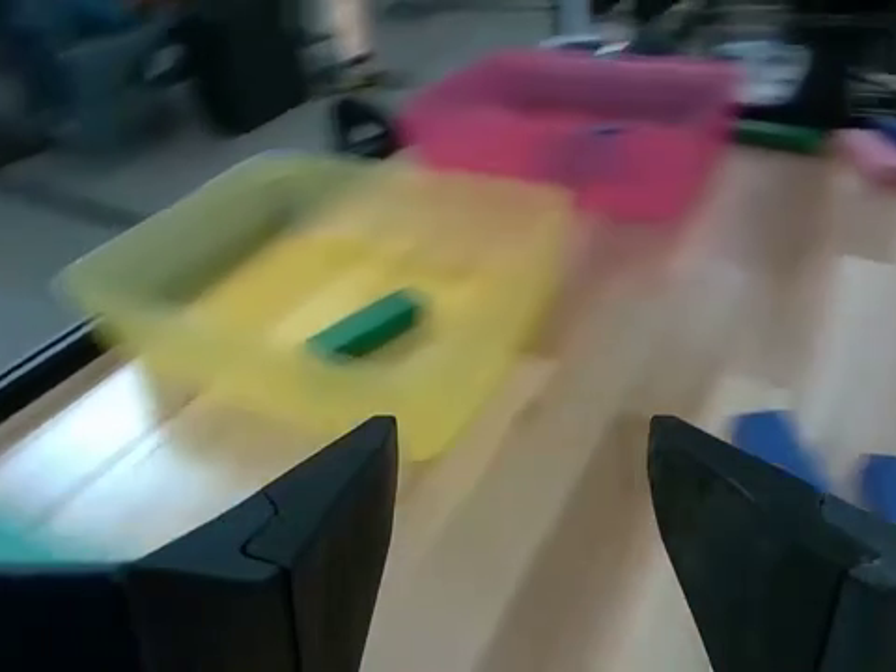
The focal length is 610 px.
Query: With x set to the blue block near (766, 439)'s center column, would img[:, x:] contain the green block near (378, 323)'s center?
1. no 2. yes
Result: 1
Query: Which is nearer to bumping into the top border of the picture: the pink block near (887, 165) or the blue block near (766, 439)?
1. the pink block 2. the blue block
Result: 1
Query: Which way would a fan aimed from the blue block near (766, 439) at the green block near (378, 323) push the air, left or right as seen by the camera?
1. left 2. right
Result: 1
